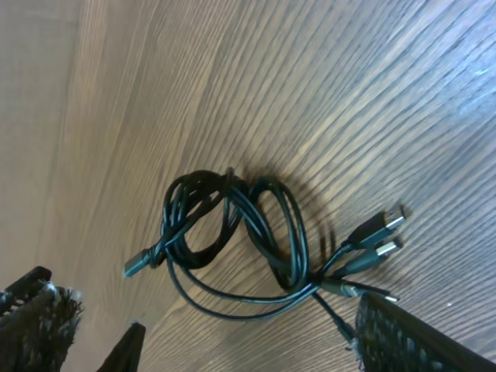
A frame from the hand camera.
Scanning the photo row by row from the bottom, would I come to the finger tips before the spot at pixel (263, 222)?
Yes.
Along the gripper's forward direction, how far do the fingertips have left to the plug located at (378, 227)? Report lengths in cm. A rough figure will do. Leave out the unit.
12
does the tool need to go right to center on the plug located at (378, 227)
Yes.
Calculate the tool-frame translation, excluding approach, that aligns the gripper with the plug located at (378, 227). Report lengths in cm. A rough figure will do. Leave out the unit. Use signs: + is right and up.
11, -5
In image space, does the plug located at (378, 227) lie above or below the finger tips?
Above.
